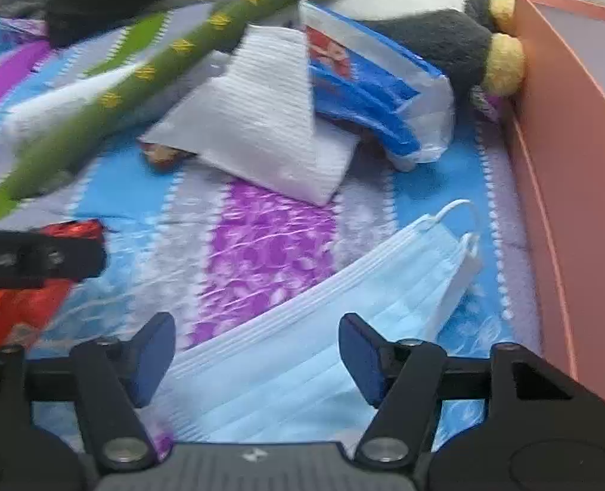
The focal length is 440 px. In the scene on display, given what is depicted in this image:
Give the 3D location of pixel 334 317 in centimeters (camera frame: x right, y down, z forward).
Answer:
(1.5, 3.4, 20.7)

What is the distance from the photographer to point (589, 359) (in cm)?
15.8

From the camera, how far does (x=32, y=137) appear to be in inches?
13.04

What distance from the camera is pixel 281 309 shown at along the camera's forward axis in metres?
0.221

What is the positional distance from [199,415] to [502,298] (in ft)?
0.575

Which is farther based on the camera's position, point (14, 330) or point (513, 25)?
point (513, 25)

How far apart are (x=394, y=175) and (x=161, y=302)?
18.5 centimetres

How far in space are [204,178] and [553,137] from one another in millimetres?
244

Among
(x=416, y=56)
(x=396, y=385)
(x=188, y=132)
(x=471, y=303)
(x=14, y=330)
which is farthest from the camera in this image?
(x=188, y=132)

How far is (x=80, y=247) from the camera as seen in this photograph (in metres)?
0.179

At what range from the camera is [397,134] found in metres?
0.285

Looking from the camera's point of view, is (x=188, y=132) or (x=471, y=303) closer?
(x=471, y=303)

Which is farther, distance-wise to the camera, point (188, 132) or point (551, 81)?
point (188, 132)

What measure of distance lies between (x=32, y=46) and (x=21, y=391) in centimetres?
68.3

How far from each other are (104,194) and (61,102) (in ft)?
0.357

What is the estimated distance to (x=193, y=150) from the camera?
312 mm

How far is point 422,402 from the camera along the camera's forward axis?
0.072 m

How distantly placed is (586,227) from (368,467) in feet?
0.593

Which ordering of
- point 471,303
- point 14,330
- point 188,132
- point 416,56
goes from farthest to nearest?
point 188,132 > point 416,56 > point 471,303 > point 14,330

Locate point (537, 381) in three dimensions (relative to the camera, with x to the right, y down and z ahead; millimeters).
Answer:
(47, 27, 77)

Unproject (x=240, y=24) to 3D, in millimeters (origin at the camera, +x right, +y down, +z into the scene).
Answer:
(-48, -181, 330)

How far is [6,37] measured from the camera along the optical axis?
1.885 feet

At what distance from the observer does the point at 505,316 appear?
0.229m
